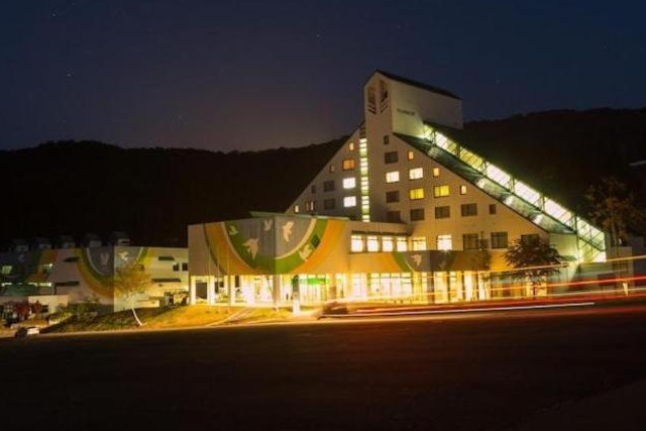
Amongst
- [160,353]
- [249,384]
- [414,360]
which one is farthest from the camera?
[160,353]

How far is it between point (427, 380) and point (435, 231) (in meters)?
51.4

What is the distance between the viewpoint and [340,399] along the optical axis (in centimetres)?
1147

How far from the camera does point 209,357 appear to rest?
19.4 meters

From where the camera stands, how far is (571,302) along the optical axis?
142 feet

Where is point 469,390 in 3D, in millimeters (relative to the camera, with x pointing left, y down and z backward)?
(-2325, 2788, -11791)

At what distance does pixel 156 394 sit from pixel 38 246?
6823 centimetres

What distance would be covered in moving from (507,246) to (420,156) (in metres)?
11.9

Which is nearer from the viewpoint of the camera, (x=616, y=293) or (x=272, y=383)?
(x=272, y=383)

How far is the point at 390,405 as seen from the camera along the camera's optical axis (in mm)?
10753

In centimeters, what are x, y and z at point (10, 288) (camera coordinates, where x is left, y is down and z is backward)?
(3112, 730, -6875)

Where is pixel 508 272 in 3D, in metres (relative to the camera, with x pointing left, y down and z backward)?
(-13.85, 4.24, -55.61)

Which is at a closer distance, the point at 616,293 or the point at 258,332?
the point at 258,332

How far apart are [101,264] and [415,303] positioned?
28.6m

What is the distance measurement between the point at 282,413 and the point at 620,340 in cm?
1150

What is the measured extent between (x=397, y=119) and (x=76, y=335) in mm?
37260

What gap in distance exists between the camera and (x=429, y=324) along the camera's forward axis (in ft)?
96.5

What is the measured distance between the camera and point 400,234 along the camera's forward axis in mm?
65334

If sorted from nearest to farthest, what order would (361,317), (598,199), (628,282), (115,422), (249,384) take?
(115,422) < (249,384) < (361,317) < (628,282) < (598,199)

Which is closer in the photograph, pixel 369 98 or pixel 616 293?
pixel 616 293

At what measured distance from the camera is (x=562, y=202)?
2492 inches

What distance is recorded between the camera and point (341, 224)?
58.7 meters

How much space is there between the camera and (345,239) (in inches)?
2319
